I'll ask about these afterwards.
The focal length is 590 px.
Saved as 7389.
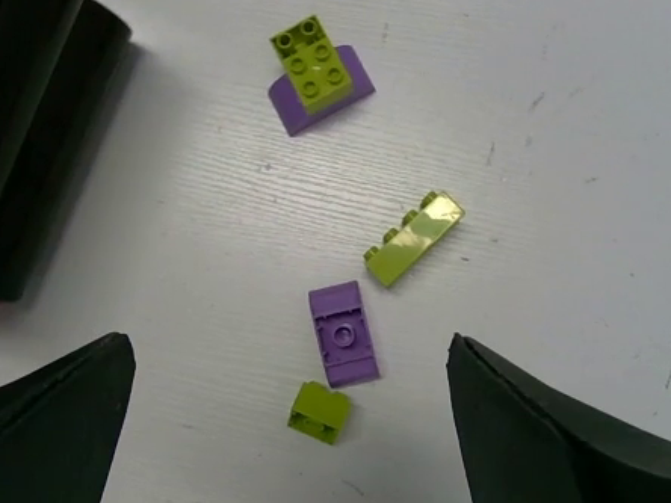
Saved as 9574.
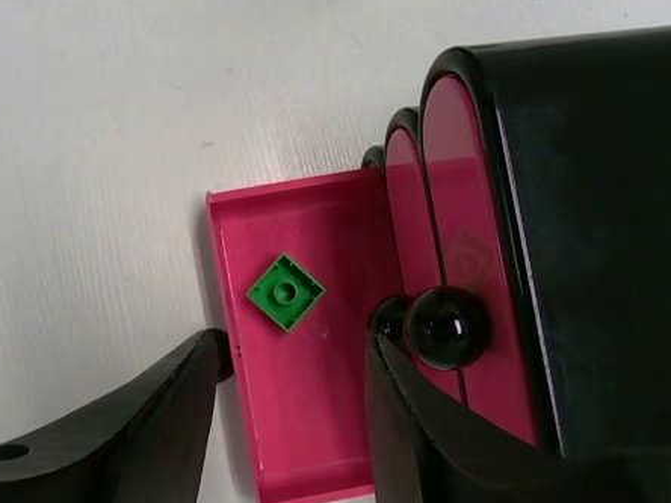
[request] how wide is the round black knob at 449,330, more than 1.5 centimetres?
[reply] yep
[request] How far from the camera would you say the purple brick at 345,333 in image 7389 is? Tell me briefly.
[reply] About 36.3 centimetres from the camera.
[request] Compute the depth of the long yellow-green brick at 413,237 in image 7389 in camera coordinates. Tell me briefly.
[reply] Looks like 34.8 centimetres.
